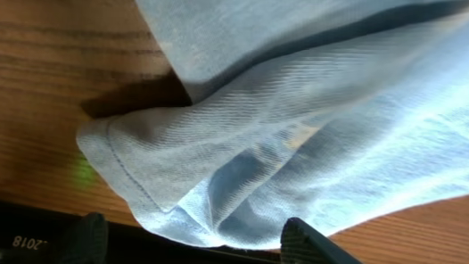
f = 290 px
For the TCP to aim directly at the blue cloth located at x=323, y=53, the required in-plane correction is 31 millimeters right and 57 millimeters up.
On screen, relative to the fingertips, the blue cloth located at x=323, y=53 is higher.
